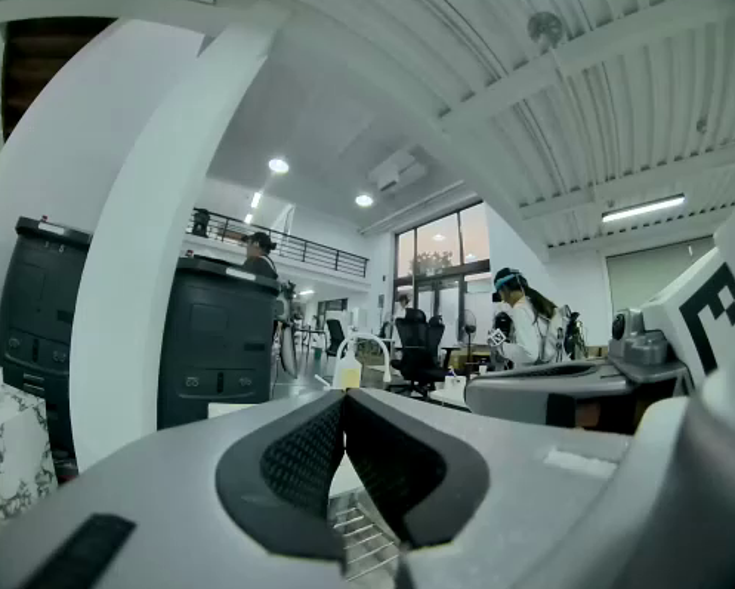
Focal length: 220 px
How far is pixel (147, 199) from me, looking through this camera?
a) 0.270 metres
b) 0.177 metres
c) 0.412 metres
c) 0.412 metres
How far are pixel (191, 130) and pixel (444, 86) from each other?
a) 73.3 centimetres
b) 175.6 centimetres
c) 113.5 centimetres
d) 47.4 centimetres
b) 175.6 centimetres
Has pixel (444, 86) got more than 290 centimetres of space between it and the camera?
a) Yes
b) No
b) No
